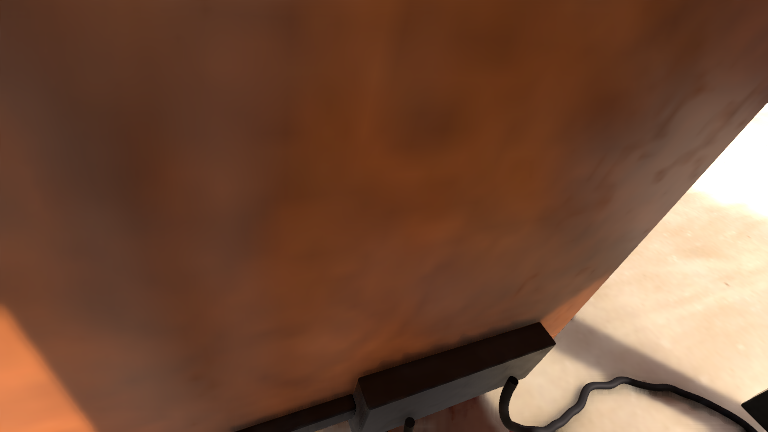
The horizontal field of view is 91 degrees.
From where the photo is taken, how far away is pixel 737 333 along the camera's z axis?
0.61 metres

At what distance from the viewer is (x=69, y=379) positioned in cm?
16.1

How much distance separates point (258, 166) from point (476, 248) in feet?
0.45

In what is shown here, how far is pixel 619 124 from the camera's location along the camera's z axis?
19.1 centimetres

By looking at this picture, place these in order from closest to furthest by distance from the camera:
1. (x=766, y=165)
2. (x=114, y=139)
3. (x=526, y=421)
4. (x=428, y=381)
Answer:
(x=114, y=139), (x=428, y=381), (x=526, y=421), (x=766, y=165)

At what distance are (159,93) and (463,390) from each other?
30.7 cm

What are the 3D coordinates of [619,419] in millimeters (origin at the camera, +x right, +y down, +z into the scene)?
(282, 244, 454)

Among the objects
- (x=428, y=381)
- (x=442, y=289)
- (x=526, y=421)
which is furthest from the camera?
(x=526, y=421)

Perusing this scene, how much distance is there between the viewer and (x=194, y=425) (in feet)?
0.76

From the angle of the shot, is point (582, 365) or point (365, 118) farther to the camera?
point (582, 365)

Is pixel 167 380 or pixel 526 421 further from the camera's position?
pixel 526 421

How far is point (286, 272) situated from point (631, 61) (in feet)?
0.57

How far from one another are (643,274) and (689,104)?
1.904ft

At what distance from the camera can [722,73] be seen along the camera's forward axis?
0.641 ft

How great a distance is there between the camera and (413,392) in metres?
0.27

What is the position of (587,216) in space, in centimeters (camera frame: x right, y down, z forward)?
(13.2, 0.0, 24.5)

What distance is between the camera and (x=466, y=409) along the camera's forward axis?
0.43 m

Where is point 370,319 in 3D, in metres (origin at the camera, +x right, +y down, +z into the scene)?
(-0.008, 0.062, 0.226)

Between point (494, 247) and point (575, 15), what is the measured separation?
0.419 feet

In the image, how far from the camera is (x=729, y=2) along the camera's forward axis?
0.530 feet

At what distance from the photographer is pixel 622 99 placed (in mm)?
178

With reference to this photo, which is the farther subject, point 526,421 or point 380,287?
point 526,421

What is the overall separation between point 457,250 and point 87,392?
0.19 metres
